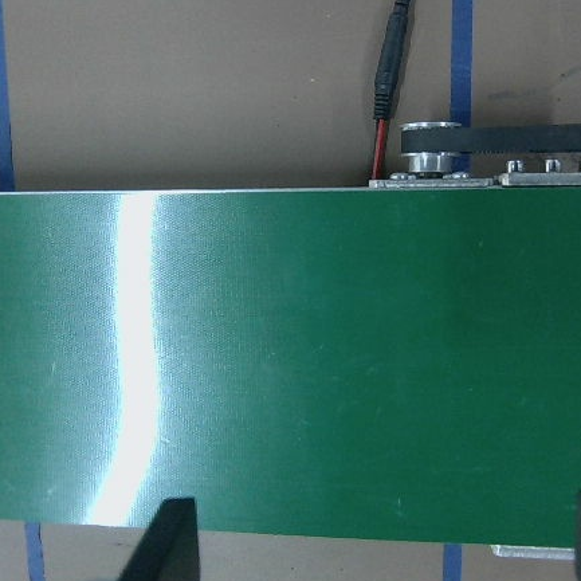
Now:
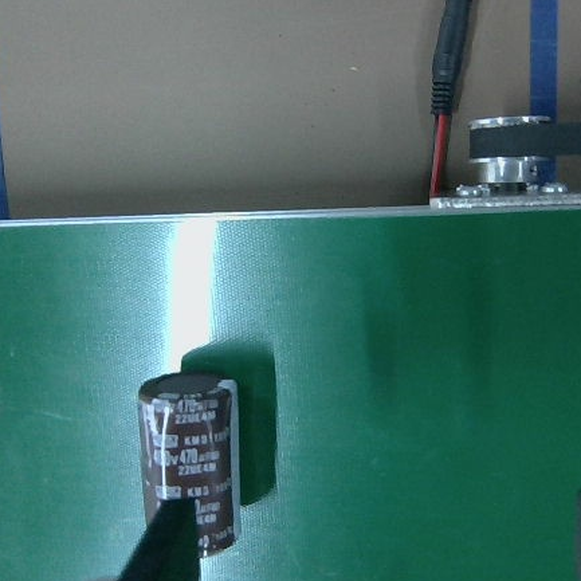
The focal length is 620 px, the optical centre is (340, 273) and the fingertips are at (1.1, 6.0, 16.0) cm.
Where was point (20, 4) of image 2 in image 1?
[33, 14]
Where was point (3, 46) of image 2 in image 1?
[16, 49]
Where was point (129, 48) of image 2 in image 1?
[126, 55]
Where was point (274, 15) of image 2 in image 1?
[249, 34]
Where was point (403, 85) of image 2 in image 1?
[351, 95]
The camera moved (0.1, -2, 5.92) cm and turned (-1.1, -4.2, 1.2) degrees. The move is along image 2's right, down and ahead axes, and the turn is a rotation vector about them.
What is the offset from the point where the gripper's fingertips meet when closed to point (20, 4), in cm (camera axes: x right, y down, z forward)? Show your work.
In image 1: (33, 14)
Lens distortion: small
With the camera's turn undone = (33, 14) rotated by (1.1, 4.2, -1.2) degrees = (80, 15)
Parallax in x = 80 − 20 = 60 px
Pixels from centre = 80 − 340 = -260 px
Depth = (focal length × move right − pixels from centre × move ahead) ÷ parallax = (620 × 0.1 − (-260) × 5.92) ÷ 60 = (62 − (-1539.2)) ÷ 60 = 1601.2 ÷ 60 = 26.7 cm
Right of the camera = (x − centre x) × depth ÷ focal length = (20 − 340) × 26.7 ÷ 620 = -13.8 cm
Down from the camera = (y − centre y) × depth ÷ focal length = (4 − 273) × 26.7 ÷ 620 = -11.6 cm
From the fingertips = (right, down, depth) − fingertips = (-13.8, -11.6, 26.7) − (1.1, 6.0, 16.0) = (-14.9, -17.6, 10.7) cm
Between the fingers? no
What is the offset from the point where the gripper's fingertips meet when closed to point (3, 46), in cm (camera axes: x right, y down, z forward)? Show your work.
In image 1: (16, 49)
Lens distortion: small
With the camera's turn undone = (16, 49) rotated by (1.1, 4.2, -1.2) degrees = (65, 50)
Parallax in x = 65 − 3 = 62 px
Pixels from centre = 65 − 340 = -275 px
Depth = (focal length × move right − pixels from centre × move ahead) ÷ parallax = (620 × 0.1 − (-275) × 5.92) ÷ 62 = (62 − (-1628)) ÷ 62 = 1690 ÷ 62 = 27.3 cm
Right of the camera = (x − centre x) × depth ÷ focal length = (3 − 340) × 27.3 ÷ 620 = -14.8 cm
Down from the camera = (y − centre y) × depth ÷ focal length = (46 − 273) × 27.3 ÷ 620 = -10.0 cm
From the fingertips = (right, down, depth) − fingertips = (-14.8, -10.0, 27.3) − (1.1, 6.0, 16.0) = (-15.9, -16.0, 11.3) cm
Between the fingers? no
